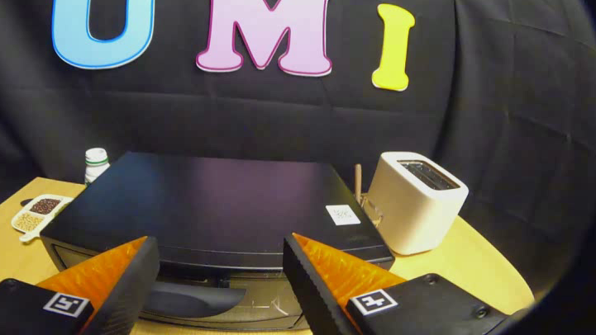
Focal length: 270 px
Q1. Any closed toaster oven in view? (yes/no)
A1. Yes

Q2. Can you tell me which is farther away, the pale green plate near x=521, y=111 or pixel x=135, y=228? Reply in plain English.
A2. This photo doesn't show any pale green plate.

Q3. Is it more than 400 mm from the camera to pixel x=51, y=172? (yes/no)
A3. Yes

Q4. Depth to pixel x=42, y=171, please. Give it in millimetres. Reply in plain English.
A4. The camera is 536 mm from pixel x=42, y=171.

